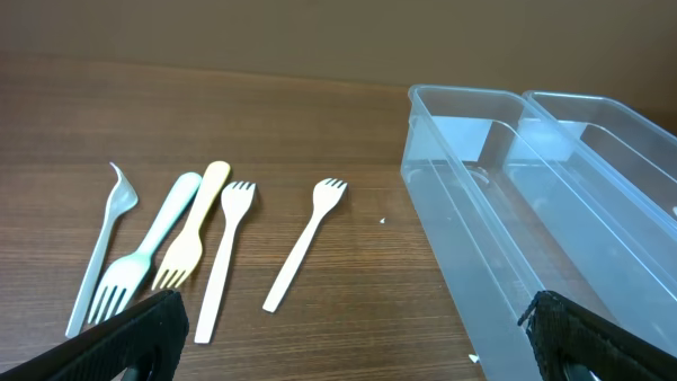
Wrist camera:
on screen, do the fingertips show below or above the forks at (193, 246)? Below
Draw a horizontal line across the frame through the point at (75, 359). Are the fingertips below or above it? Above
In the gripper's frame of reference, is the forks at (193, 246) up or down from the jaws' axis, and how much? Down: 10.1 centimeters
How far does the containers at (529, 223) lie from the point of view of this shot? 37.8 centimeters
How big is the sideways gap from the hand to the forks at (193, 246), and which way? Left: 13.1 centimeters
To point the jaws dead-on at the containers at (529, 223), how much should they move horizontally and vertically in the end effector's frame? Right: 17.5 centimeters / down: 13.6 centimeters
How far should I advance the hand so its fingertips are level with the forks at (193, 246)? 16.2 centimeters
